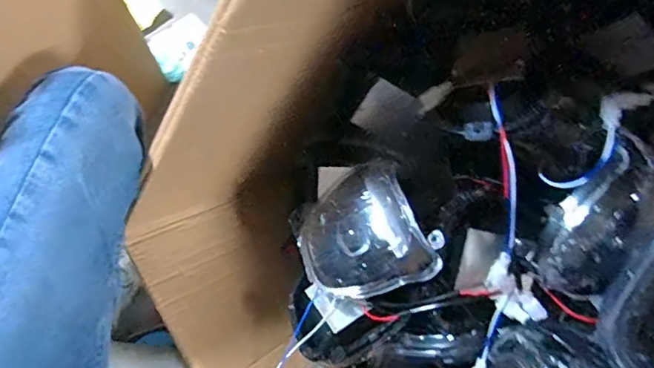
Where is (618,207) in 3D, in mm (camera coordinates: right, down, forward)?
(234, 19, 426)

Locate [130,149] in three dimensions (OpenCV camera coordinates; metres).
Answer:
(-0.177, -0.031, 0.479)

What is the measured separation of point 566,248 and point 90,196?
39.5cm

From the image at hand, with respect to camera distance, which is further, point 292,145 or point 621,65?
point 292,145

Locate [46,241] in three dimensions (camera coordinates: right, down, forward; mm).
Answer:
(-220, 45, 417)

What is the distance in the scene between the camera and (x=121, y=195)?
475mm

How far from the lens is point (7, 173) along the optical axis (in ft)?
1.377

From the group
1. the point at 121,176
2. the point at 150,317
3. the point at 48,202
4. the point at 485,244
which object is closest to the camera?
the point at 48,202

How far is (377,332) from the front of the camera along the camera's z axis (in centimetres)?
53.7

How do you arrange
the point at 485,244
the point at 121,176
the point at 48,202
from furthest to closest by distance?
the point at 485,244, the point at 121,176, the point at 48,202

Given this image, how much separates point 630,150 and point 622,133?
20mm

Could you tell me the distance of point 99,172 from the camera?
17.69 inches

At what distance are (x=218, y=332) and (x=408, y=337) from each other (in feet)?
0.666

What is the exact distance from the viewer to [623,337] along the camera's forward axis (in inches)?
16.81

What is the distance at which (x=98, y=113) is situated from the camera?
45.1 centimetres

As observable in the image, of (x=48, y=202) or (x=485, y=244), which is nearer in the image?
(x=48, y=202)

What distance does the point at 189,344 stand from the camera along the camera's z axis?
547 mm

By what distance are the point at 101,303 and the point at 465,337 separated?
1.124 ft

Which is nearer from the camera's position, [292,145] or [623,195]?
[623,195]

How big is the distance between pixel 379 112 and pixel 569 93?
0.192 metres

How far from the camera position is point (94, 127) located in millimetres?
448

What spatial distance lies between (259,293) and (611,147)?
0.402m

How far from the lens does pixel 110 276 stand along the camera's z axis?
47.8cm
